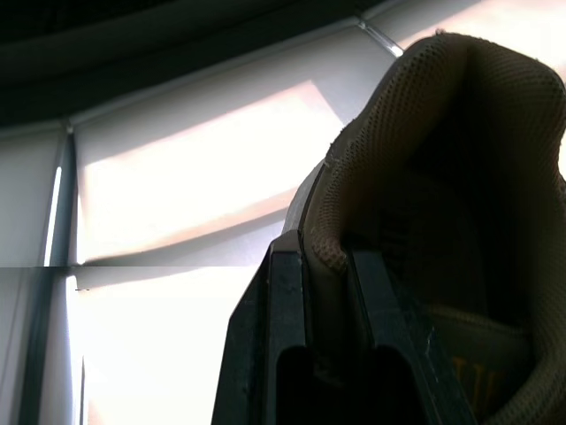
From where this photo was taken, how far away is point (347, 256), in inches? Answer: 3.2 in
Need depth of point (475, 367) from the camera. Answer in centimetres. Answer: 8.0 cm
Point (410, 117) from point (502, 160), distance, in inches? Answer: 1.2 in
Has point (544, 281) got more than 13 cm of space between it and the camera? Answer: no
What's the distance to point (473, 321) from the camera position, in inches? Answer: 3.2 in
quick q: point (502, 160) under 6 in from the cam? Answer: yes
